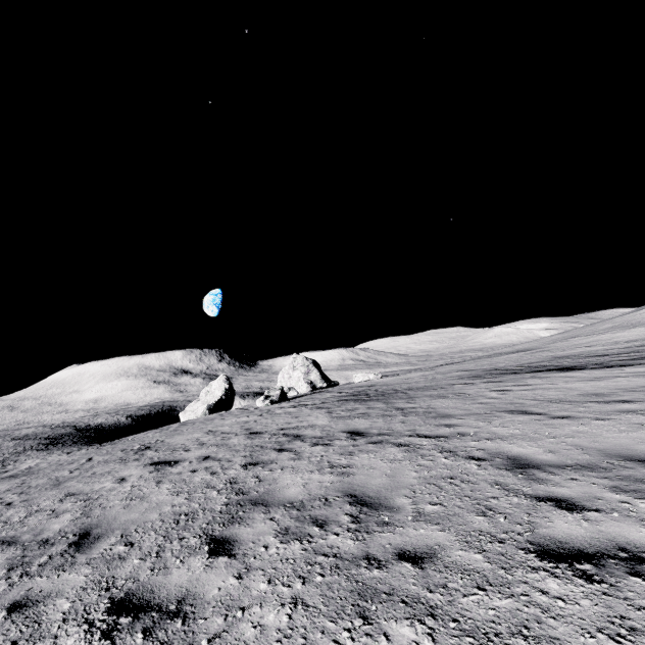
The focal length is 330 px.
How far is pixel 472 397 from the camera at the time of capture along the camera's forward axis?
36.7ft

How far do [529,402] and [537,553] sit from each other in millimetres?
7163

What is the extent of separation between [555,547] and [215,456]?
7.63m

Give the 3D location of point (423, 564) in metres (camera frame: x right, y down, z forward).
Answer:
(0.96, 2.34, 3.11)

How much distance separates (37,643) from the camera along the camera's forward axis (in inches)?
113

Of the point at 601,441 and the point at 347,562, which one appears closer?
the point at 347,562

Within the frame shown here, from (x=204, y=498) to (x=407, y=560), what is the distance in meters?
3.85

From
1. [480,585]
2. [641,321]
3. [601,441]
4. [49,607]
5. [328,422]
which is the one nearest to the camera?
[480,585]

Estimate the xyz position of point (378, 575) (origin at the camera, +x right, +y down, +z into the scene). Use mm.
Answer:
(525, 2402, 3063)

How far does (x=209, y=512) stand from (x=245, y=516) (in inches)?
28.3

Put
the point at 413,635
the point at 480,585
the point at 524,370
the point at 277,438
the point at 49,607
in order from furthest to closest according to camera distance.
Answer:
the point at 524,370, the point at 277,438, the point at 49,607, the point at 480,585, the point at 413,635

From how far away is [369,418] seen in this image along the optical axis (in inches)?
402

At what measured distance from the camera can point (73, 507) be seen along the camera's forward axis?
252 inches

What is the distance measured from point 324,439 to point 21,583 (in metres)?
5.91

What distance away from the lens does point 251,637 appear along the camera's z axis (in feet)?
8.49

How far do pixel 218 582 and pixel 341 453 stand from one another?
12.8ft

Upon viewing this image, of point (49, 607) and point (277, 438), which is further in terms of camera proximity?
point (277, 438)

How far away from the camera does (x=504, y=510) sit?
3.83 meters

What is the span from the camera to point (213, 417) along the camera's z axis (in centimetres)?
2179

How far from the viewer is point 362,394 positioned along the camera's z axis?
60.1 feet

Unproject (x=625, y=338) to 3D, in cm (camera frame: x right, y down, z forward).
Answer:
(2243, 133, 2412)

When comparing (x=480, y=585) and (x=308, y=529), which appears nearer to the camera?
(x=480, y=585)

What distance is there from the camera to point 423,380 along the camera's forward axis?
20.9 meters
